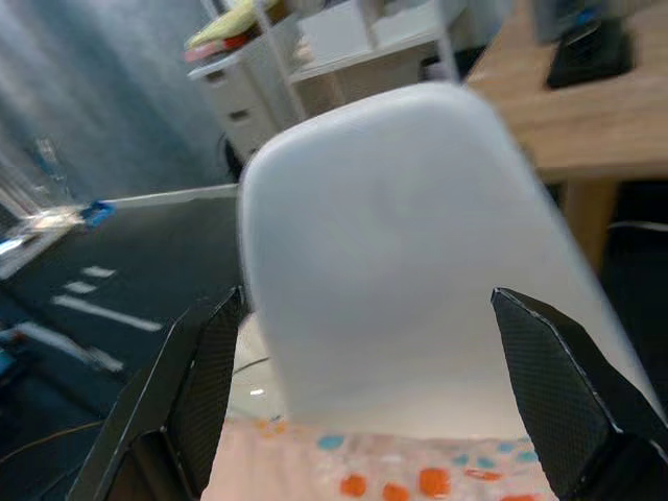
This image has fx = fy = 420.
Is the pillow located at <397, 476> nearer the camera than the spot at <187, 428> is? No
